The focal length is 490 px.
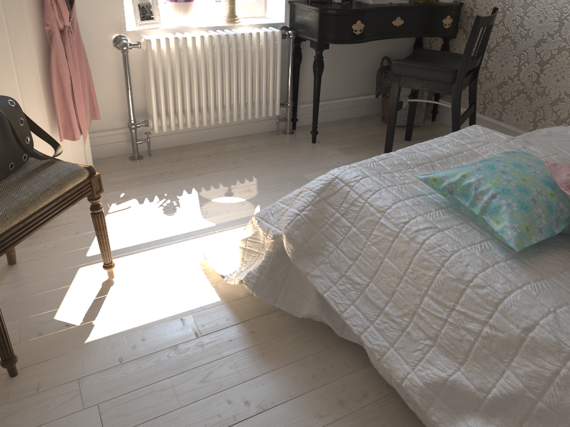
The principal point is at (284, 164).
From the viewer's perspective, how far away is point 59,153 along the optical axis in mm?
1618

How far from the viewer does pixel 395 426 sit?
1.30 m

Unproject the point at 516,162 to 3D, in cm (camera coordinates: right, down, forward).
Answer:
(62, -1, 131)

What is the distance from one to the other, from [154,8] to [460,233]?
213cm

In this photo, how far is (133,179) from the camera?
8.39 ft

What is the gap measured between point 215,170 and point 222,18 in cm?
94

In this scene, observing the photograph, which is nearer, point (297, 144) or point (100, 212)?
point (100, 212)

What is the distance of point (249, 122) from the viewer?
10.4 ft

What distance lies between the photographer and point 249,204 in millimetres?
2355

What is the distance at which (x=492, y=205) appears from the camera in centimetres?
121

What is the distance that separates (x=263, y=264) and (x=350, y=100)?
7.00ft

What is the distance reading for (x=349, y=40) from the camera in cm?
279

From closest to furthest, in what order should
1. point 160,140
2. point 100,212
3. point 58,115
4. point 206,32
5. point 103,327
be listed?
point 103,327 → point 100,212 → point 58,115 → point 206,32 → point 160,140

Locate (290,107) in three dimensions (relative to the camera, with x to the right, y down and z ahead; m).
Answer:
(0.03, -0.36, 3.13)

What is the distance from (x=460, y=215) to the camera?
131cm

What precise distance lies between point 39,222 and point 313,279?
81 centimetres

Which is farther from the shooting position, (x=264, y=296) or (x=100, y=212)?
(x=100, y=212)

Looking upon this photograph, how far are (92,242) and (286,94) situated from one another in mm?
1640

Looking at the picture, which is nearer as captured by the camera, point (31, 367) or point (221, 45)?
point (31, 367)

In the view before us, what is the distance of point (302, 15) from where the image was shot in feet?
9.43

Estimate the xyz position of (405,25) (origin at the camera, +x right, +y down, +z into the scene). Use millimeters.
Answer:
(736, -848, 2998)

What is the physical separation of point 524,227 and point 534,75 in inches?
79.8

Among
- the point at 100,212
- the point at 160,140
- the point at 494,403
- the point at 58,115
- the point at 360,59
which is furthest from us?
the point at 360,59
